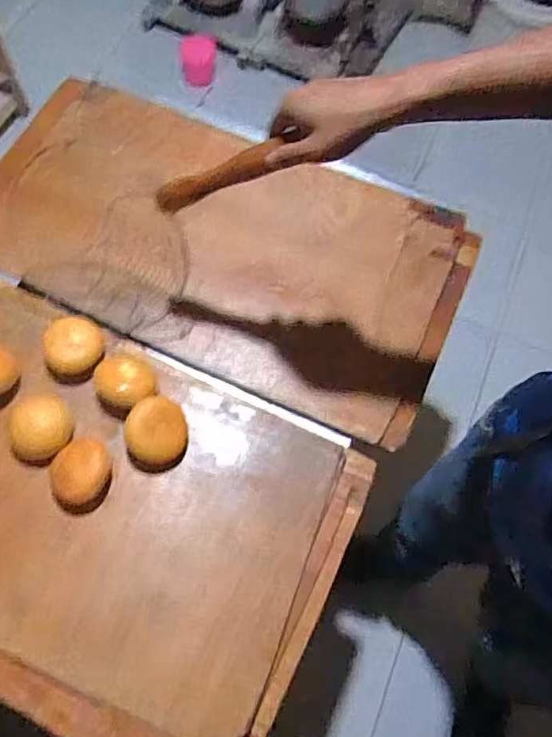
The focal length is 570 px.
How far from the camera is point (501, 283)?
4.646 ft

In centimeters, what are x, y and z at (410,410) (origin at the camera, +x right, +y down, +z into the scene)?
(19.0, 6.0, 83.7)

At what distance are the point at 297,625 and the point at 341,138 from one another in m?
0.56

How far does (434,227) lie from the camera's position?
96.0cm

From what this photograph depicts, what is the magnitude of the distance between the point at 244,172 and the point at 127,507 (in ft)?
1.47

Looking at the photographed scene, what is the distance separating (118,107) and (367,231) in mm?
496

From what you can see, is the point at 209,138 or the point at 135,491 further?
the point at 209,138

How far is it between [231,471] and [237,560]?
0.11 meters

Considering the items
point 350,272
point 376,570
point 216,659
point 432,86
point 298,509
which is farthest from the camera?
point 376,570

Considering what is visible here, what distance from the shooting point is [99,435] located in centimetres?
77.5

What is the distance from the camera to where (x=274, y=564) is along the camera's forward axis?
733mm

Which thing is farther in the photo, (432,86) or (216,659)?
(216,659)

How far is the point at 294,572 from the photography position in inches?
28.96

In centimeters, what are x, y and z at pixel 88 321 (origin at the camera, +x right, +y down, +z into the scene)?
(-27.3, -6.8, 81.0)

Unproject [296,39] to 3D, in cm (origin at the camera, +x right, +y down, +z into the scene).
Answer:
(7.3, -126.8, 219.9)

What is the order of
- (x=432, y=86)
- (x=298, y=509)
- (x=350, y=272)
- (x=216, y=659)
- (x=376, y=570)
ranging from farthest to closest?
(x=376, y=570) > (x=350, y=272) > (x=298, y=509) > (x=216, y=659) > (x=432, y=86)

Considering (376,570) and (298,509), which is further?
(376,570)

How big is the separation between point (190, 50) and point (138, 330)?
1781mm

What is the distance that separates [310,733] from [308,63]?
2.32 meters

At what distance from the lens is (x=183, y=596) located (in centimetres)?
71.1

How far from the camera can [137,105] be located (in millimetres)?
1006

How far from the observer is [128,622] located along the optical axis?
0.70 meters

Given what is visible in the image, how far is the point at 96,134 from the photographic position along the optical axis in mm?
1003
